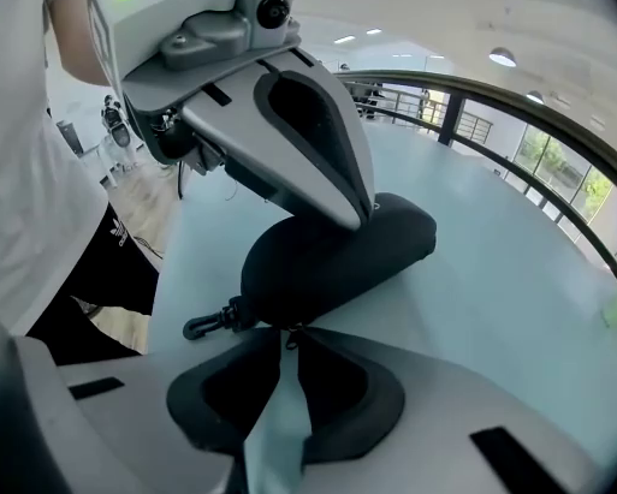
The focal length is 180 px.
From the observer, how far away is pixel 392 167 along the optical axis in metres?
0.33

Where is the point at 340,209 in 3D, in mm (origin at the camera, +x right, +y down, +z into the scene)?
(19, -22, 105)

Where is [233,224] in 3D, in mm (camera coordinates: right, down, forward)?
(-84, -26, 194)

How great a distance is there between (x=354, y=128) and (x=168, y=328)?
0.661ft

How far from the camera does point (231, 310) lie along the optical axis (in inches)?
4.49

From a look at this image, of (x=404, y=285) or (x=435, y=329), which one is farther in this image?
(x=404, y=285)

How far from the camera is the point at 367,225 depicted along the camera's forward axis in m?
0.11

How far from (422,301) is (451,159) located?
19.97 inches

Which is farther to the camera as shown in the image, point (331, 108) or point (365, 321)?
point (365, 321)

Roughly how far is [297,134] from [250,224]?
0.12m

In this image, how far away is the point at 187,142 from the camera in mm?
99

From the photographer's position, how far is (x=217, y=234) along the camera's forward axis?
0.595 feet

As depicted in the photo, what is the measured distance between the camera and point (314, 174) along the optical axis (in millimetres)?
98

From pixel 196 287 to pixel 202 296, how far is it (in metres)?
0.01

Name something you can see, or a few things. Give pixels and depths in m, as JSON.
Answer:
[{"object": "case", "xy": [328, 255], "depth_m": 0.104}, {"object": "small clip", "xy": [208, 323], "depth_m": 0.110}]

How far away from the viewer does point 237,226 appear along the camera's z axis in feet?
0.63

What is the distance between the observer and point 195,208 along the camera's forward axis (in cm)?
21.3

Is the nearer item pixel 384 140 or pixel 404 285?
pixel 404 285
